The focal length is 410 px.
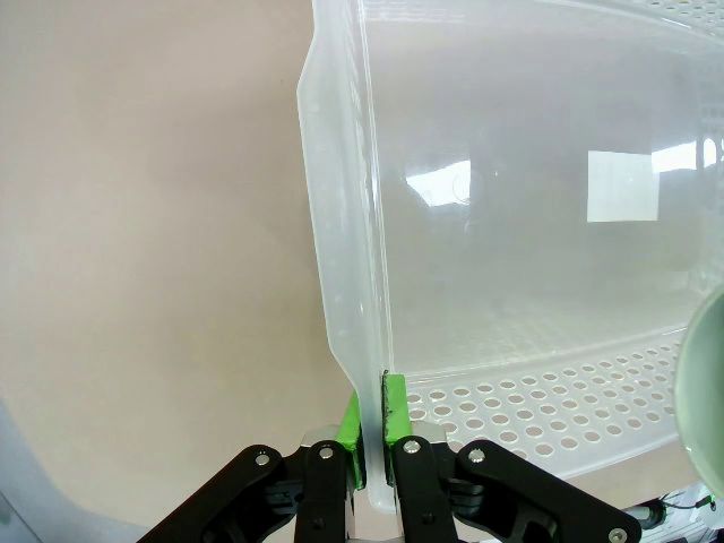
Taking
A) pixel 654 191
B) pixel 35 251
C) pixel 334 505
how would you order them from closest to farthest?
pixel 334 505
pixel 654 191
pixel 35 251

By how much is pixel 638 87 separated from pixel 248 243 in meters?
0.23

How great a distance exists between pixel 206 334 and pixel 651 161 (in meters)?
0.28

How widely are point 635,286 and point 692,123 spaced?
0.11 m

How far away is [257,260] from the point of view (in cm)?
22.2

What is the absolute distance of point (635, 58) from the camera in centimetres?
15.9

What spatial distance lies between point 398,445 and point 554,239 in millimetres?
153

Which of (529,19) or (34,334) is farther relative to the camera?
(34,334)

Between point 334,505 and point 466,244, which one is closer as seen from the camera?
point 334,505

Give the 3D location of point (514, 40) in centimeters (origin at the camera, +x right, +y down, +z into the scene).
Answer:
(7.4, -11.5, 16.6)

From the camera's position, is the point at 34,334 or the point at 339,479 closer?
the point at 339,479

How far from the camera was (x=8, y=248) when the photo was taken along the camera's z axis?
23.5cm

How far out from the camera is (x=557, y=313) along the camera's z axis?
220 mm

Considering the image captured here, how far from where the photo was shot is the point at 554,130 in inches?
7.12

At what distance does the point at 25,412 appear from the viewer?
11.96 inches

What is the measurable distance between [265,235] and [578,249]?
172 millimetres

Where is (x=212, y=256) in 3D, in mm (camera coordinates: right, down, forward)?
(-85, -12, 223)

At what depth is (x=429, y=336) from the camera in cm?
22.9

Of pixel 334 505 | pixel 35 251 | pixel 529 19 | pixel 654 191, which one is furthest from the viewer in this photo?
pixel 35 251

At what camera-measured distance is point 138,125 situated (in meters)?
0.20

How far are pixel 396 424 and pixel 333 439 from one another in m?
0.02

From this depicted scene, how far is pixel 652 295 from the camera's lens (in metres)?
0.21

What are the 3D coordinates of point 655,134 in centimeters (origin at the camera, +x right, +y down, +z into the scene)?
(16.1, -7.8, 17.3)
